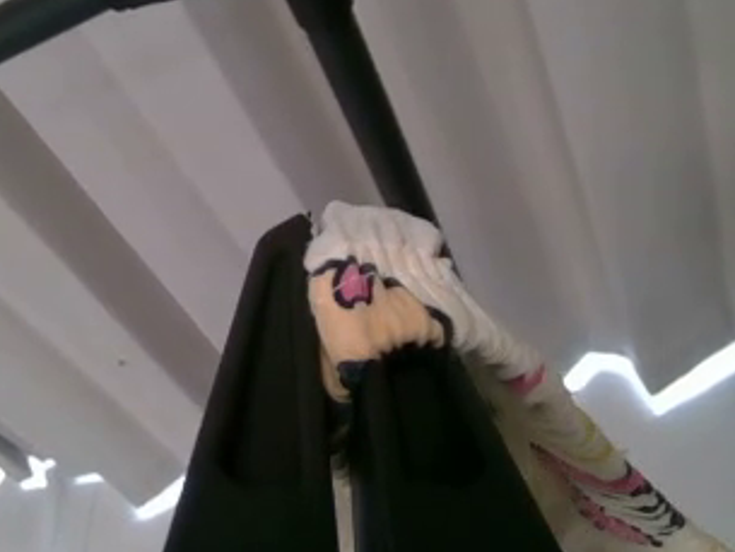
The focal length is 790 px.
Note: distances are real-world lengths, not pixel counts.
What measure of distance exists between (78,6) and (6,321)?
94.4cm

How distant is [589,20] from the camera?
867 mm

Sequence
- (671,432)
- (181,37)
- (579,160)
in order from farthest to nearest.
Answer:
(671,432) > (579,160) > (181,37)

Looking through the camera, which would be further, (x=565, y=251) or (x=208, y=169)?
(x=565, y=251)

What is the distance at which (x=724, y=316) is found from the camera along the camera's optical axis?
126.6 cm

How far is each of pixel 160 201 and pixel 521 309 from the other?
573 mm

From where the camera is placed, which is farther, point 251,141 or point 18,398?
point 18,398

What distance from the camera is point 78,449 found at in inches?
54.69

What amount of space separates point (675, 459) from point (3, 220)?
101.0cm

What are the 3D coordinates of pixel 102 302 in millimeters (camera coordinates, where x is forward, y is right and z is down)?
(1097, -387, 41)

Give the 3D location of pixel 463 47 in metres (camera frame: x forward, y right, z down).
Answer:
(0.882, 0.104, -0.253)

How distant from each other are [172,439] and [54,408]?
0.707 ft

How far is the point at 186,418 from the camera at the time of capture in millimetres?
1313

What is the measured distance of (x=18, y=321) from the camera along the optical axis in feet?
3.703

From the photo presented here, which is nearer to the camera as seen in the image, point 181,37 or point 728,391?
point 181,37

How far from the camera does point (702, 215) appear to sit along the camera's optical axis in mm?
1112

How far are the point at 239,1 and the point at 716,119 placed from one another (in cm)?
58.9

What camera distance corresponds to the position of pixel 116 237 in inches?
40.21

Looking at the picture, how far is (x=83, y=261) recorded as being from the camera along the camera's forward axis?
103.7cm

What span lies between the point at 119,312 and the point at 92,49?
43.9cm

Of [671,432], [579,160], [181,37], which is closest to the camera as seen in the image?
[181,37]

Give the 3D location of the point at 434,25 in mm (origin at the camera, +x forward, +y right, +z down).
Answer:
(856, 70, -270)

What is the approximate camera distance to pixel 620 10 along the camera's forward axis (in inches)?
33.97
